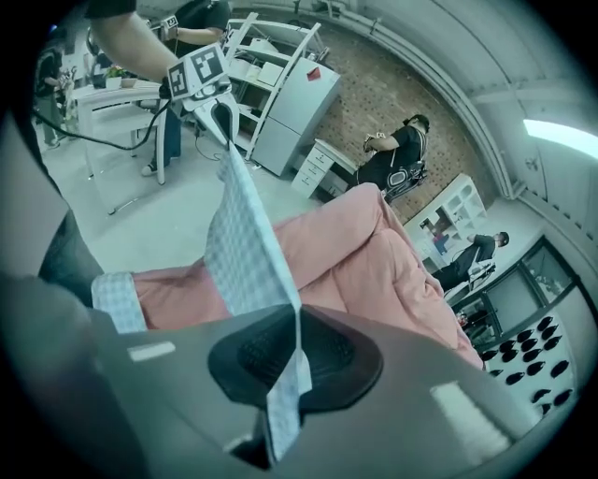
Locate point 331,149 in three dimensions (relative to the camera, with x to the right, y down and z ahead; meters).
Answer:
(0.382, -1.103, 1.634)

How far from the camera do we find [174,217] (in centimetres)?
84.2

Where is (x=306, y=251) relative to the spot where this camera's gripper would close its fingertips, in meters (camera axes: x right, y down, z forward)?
(0.017, -0.016, 0.203)

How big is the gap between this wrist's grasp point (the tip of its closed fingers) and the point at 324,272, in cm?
27.0

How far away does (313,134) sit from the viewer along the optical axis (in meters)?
1.95

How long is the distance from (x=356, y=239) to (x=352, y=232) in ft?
0.08

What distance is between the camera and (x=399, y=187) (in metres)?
1.06

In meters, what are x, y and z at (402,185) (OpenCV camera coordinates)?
(0.880, -0.426, 1.039)

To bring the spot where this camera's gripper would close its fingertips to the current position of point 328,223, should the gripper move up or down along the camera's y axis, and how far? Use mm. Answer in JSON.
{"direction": "up", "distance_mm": 78}

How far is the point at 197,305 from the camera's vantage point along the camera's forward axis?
0.23 meters

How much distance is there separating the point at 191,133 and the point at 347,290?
9.163 ft

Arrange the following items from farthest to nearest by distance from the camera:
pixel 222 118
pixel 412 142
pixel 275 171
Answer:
pixel 275 171, pixel 412 142, pixel 222 118

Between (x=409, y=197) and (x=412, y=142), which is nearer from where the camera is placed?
(x=412, y=142)

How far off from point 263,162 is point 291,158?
0.42 m

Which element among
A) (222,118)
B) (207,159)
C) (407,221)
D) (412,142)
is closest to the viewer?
(222,118)

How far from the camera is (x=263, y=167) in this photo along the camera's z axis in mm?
1929

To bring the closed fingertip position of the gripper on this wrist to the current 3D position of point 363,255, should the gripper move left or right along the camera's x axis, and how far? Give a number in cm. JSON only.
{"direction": "right", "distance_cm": 16.2}

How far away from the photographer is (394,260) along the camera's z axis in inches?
11.30

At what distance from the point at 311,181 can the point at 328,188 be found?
0.56 meters

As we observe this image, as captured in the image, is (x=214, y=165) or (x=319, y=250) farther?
(x=214, y=165)

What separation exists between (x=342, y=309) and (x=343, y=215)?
0.807ft

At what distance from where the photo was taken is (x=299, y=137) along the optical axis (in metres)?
1.53

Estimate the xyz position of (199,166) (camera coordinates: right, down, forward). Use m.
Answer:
(-1.152, -0.771, 1.284)

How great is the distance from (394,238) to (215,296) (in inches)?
16.94

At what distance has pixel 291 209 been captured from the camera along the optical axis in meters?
1.67

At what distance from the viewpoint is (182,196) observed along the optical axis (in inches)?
38.22

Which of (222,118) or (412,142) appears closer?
(222,118)
